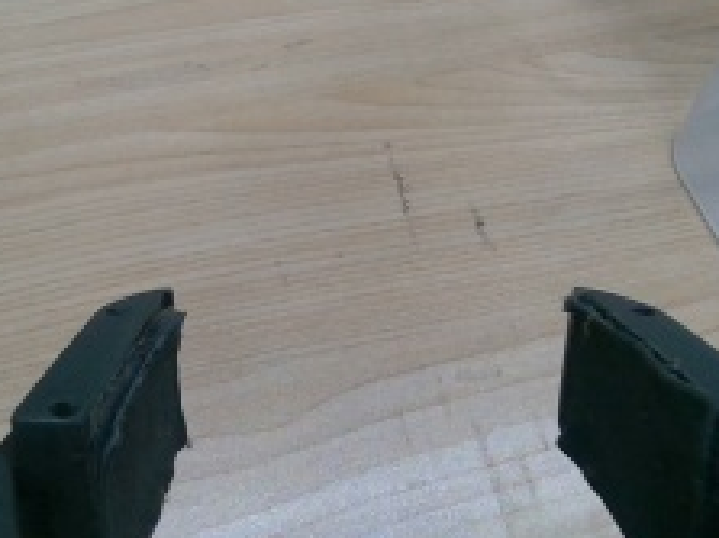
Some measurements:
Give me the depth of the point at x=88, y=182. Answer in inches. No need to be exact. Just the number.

9

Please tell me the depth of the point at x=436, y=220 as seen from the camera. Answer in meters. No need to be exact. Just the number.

0.22

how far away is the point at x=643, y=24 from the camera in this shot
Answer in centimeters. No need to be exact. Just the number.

27

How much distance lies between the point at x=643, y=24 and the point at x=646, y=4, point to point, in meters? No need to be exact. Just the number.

0.01

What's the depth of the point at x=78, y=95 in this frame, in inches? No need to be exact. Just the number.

10

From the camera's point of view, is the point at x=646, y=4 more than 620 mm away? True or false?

false

